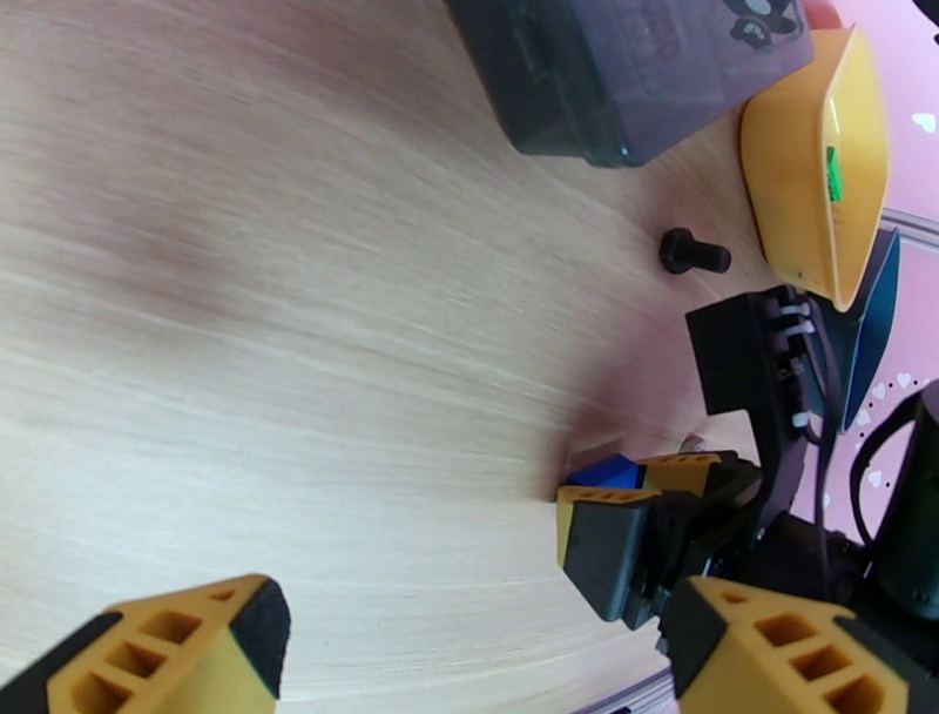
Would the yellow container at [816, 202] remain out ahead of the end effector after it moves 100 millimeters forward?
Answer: Yes
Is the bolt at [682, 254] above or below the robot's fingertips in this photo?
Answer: Above
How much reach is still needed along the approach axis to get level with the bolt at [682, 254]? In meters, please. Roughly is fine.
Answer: About 0.16 meters
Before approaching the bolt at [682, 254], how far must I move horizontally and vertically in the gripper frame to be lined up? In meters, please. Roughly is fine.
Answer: 0.10 meters to the right and 0.03 meters up
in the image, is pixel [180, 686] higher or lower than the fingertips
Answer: Lower
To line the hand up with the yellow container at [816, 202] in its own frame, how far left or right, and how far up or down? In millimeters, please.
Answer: 187 millimeters to the right and 69 millimeters up
